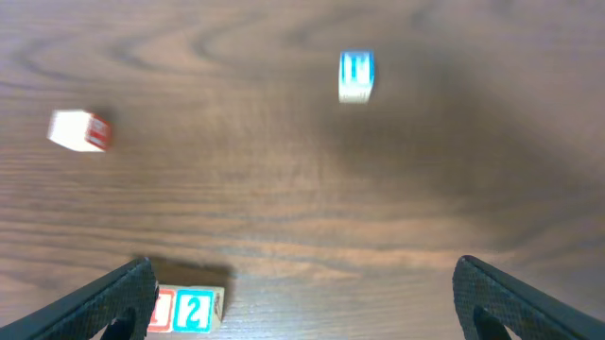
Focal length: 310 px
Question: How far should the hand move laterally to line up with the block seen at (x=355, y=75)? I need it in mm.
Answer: right 50

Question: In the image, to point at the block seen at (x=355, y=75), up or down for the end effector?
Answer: up

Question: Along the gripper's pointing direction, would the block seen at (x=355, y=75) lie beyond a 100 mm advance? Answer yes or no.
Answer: Yes

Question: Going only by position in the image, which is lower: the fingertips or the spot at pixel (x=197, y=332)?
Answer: The spot at pixel (x=197, y=332)

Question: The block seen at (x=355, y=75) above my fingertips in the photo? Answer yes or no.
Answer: Yes

